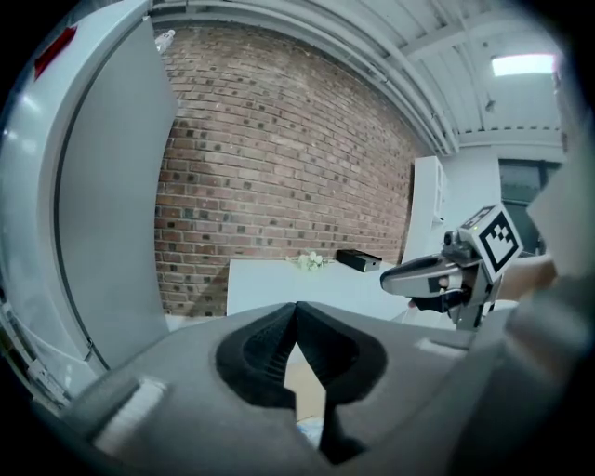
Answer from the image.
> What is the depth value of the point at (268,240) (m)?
0.795 m.
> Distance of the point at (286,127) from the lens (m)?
0.712 m.
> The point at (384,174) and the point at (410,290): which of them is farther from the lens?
The point at (384,174).
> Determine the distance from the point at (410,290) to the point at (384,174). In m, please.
1.371 m.
